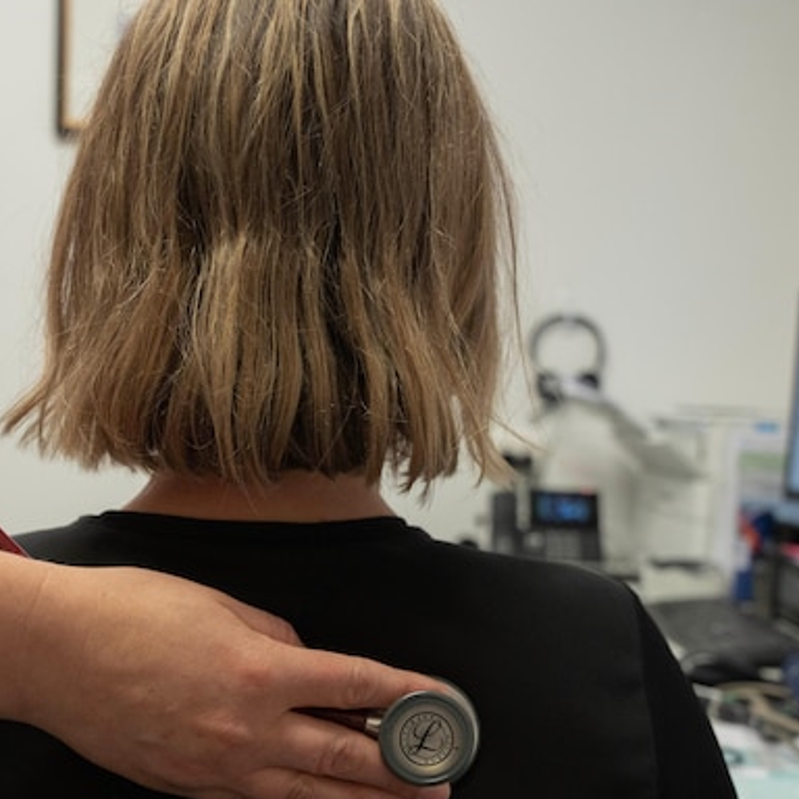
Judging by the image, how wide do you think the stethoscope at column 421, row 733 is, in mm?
Probably around 42 mm.
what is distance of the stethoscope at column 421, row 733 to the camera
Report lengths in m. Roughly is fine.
About 0.57 m from the camera.
